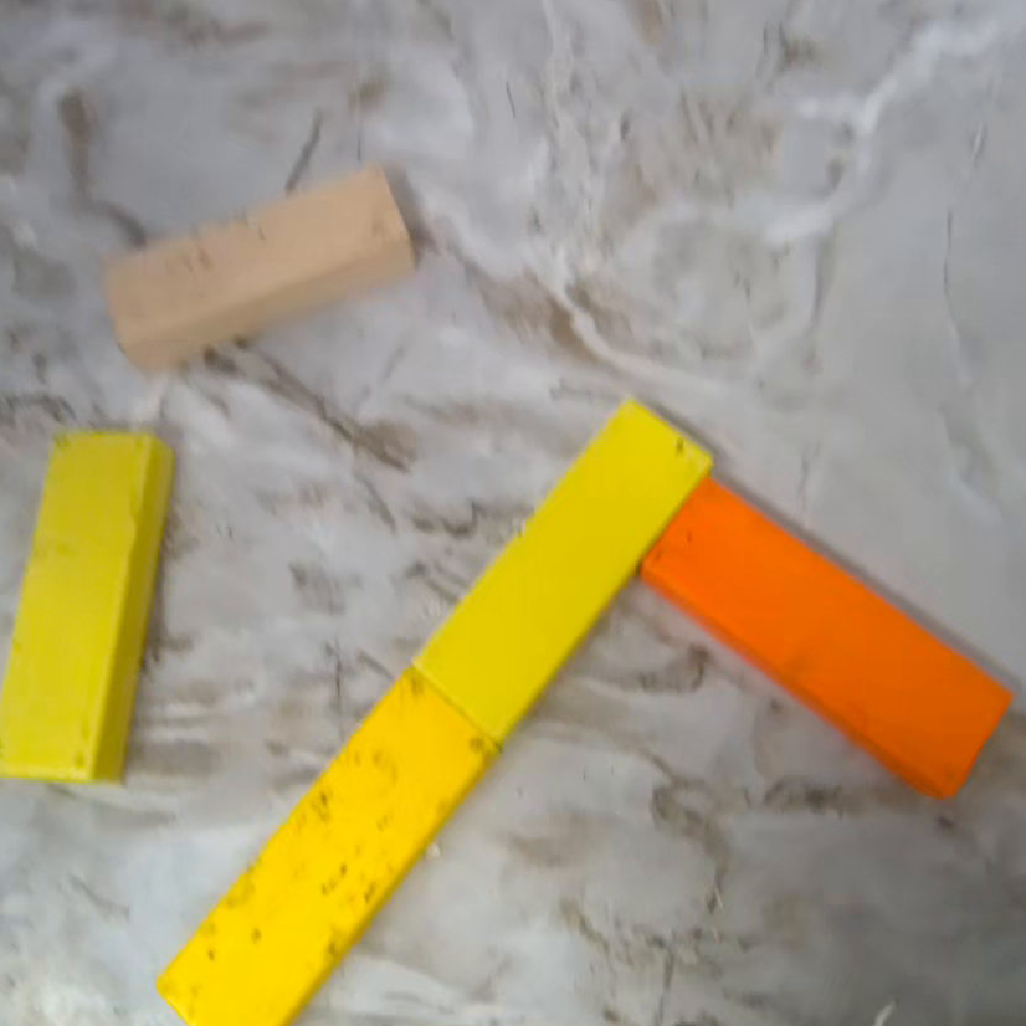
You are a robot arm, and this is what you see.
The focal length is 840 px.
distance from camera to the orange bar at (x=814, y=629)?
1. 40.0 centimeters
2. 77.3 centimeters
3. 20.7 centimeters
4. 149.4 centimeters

3.

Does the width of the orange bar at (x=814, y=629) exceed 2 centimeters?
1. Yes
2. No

1.

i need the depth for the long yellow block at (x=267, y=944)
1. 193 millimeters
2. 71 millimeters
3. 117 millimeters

1.

